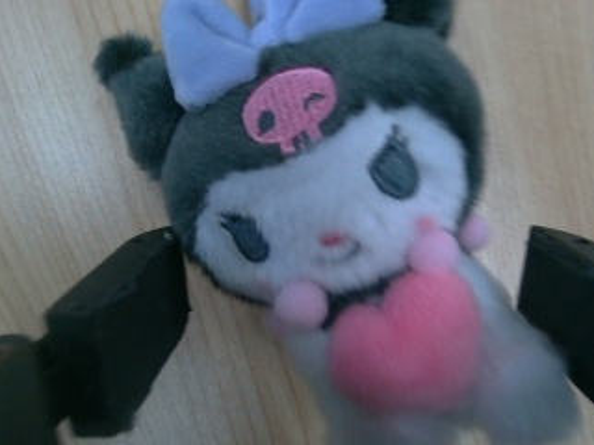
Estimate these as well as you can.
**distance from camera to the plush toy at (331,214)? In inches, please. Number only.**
2.7

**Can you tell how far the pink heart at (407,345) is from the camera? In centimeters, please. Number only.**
6.3

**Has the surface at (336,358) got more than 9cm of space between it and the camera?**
No

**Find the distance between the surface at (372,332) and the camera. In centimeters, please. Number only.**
6.5

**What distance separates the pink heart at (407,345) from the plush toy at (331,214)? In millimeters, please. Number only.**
25

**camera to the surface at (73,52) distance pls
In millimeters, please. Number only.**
125

